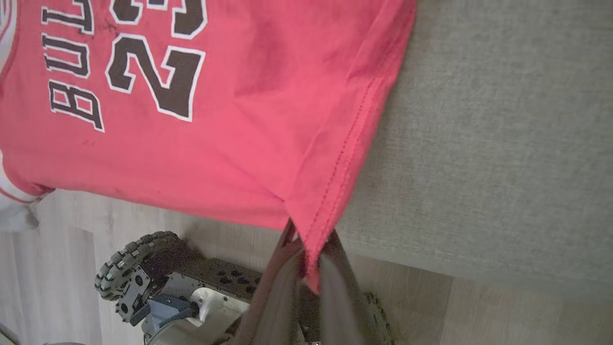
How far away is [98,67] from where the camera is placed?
0.631 ft

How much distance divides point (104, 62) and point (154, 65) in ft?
0.184

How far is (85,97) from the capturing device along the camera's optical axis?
7.77 inches

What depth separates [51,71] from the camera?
0.670 feet

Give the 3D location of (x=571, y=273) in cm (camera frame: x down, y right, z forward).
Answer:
(3.8, 12.4, 10.5)

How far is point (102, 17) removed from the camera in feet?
0.594

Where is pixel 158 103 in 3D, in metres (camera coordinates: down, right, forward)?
(-0.069, -0.116, 0.183)

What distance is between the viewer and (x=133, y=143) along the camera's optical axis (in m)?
0.189

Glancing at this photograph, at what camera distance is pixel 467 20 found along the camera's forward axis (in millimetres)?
96

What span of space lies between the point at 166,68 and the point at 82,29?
96 mm

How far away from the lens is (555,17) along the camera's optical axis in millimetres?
87

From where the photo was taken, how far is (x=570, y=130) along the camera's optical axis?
9.3 centimetres

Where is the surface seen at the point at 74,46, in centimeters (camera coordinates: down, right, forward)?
(-12.8, -20.3, 19.4)

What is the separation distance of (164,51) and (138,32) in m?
0.031

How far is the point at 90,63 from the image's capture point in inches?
7.62
